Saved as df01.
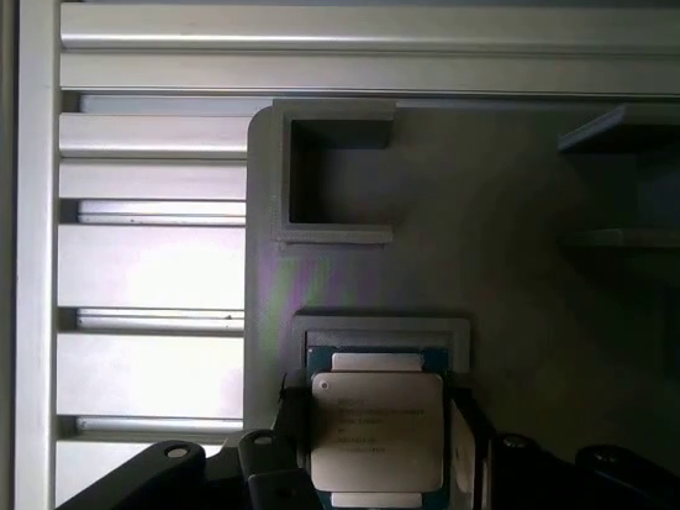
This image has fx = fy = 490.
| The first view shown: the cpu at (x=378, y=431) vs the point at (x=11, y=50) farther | The point at (x=11, y=50). |
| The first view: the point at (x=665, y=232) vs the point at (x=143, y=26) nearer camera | The point at (x=665, y=232). |
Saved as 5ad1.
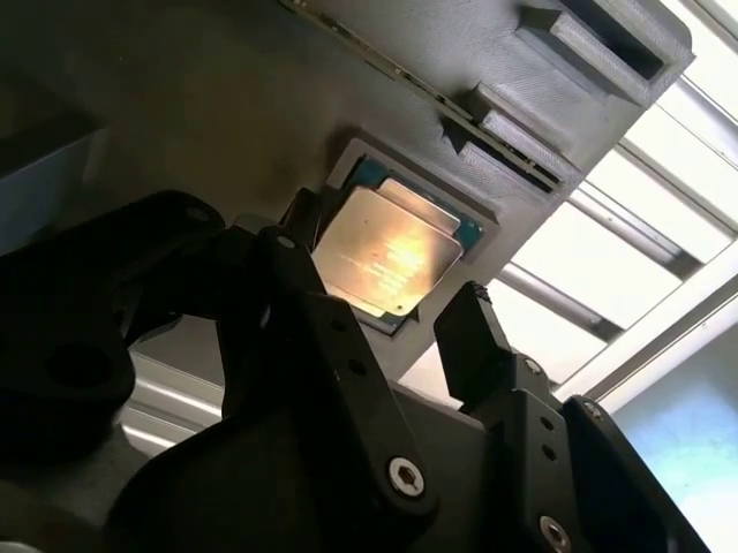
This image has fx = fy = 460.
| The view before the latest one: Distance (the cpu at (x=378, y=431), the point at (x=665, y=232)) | 10.0 centimetres. |
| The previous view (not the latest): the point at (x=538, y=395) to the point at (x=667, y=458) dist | 5.0 centimetres. |
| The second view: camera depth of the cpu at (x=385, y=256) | 15.0 centimetres. |
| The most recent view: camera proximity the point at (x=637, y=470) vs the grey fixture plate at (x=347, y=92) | The point at (x=637, y=470). |
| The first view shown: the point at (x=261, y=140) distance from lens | 16.9 centimetres. |
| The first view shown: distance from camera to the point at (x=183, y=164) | 17.5 centimetres. |
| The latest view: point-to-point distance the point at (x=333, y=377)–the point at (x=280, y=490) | 1.8 centimetres. |
